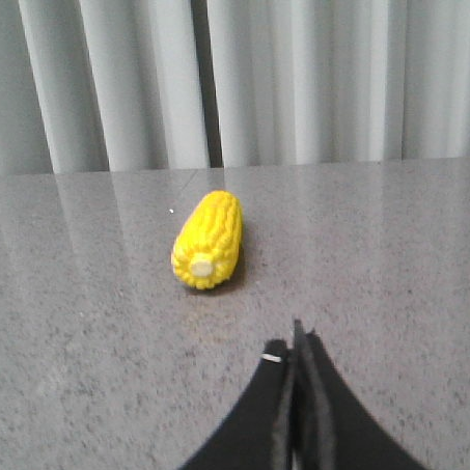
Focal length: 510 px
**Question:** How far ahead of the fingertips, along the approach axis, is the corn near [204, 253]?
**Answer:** Roughly 10.0 in ahead of the tips.

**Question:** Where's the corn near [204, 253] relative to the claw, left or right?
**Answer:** The corn near [204, 253]? left.

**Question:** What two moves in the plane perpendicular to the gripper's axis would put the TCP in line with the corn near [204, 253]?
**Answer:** Move the gripper 2.6 in to the left and 2.9 in down.

